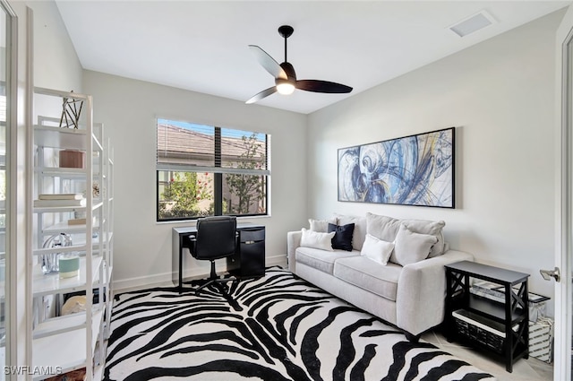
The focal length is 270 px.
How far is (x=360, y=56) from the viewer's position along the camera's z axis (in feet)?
9.41

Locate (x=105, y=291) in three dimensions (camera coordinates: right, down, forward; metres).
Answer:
(-1.59, 0.89, 2.36)

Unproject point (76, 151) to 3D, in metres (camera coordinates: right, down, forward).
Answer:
(-1.23, -0.23, 1.57)

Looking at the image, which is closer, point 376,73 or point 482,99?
point 482,99

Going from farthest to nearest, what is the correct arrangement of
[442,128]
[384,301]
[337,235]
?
[337,235]
[442,128]
[384,301]

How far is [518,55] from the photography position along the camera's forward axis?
7.66 ft

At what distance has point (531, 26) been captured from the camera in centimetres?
226

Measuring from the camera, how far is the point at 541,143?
2211mm

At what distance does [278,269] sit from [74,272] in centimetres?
304

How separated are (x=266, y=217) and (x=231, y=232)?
1.21 meters

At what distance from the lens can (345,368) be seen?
6.27 ft

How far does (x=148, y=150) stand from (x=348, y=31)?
282 centimetres

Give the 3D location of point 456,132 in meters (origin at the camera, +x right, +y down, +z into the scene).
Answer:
(1.76, -0.60, 2.78)

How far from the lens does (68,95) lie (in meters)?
1.36

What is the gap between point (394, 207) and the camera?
3396 millimetres

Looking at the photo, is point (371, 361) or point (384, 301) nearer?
point (371, 361)

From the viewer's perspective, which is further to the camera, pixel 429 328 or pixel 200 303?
pixel 200 303

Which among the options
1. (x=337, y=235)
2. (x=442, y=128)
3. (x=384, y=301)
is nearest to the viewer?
(x=384, y=301)

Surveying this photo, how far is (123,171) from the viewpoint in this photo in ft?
11.2

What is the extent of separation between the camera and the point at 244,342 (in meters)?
2.23

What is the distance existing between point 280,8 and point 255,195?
2949mm

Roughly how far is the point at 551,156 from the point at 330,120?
9.28ft

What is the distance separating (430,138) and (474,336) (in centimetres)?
193
